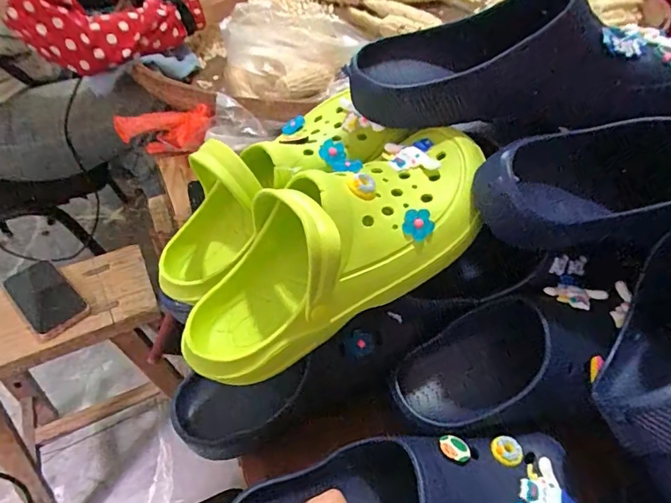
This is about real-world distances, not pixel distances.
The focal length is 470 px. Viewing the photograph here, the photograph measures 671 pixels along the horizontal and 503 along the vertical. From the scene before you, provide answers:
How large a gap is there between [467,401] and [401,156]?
232 mm

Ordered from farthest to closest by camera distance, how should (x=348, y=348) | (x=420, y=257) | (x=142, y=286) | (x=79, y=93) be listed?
(x=79, y=93)
(x=142, y=286)
(x=348, y=348)
(x=420, y=257)

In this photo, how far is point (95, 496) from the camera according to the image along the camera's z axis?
1054 millimetres

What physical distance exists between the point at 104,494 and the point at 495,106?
1128mm

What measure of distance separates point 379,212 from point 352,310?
0.08 metres

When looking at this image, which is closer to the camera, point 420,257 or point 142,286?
point 420,257

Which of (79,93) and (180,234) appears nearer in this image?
(180,234)

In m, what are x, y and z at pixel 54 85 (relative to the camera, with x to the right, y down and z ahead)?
(-0.619, -0.368, 1.035)

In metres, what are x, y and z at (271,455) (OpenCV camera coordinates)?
(-0.059, 0.188, 0.432)

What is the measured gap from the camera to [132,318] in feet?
2.45

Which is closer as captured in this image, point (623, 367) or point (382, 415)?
point (623, 367)

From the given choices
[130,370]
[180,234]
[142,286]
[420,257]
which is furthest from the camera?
[130,370]

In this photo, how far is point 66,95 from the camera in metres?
1.01

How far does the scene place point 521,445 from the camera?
1.278 ft

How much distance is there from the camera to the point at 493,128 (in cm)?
42.6

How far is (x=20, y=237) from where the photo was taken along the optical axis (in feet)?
5.67

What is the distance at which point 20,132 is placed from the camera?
1.04m

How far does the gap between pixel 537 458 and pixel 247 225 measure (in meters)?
0.33

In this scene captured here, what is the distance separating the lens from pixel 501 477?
14.40 inches

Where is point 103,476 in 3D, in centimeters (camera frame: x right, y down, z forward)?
(-53.4, 52.0, 108.2)

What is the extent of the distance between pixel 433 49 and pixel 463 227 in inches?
7.07

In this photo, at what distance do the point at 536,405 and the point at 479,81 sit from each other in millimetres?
280

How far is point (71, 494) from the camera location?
1.06 metres
